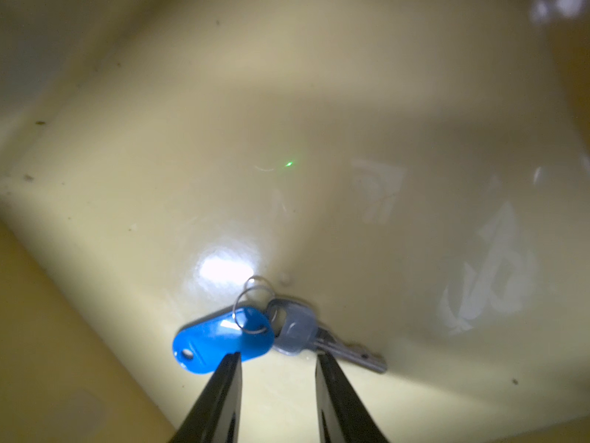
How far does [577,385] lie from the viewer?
0.300 ft

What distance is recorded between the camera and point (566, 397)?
0.304 feet

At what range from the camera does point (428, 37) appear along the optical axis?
0.071m

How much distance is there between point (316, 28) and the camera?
0.072 metres

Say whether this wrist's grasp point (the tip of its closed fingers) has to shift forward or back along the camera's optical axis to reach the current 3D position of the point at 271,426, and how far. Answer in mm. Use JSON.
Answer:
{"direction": "forward", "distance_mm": 20}

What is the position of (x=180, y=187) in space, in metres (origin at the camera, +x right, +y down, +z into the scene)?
(-0.042, -0.012, 0.089)

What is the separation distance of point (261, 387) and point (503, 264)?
0.103 meters

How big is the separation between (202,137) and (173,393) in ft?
0.365

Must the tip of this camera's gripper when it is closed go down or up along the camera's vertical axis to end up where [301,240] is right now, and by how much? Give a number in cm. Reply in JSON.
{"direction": "up", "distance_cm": 4.5}

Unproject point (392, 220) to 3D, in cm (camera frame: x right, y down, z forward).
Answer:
(3.3, 0.0, 8.5)

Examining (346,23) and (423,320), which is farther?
(423,320)

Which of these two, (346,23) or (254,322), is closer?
(346,23)

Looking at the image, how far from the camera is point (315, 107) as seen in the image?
7.8 cm

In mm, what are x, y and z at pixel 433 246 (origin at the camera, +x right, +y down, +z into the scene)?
(47, 8, 86)

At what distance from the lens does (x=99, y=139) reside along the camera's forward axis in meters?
0.087

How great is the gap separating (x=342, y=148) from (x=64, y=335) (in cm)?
13.3

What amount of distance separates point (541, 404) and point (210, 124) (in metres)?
0.151

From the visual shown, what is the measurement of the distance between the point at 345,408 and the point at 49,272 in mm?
131

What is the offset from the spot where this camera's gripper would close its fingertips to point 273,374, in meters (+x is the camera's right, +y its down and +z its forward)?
(-0.006, 0.011, 0.012)

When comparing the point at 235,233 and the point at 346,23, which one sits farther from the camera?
the point at 235,233

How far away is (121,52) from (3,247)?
0.091 m

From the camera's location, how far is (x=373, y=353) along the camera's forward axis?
0.099m

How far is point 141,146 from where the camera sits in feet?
0.283

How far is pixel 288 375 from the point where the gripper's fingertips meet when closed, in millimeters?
15

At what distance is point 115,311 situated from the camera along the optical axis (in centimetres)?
10.8
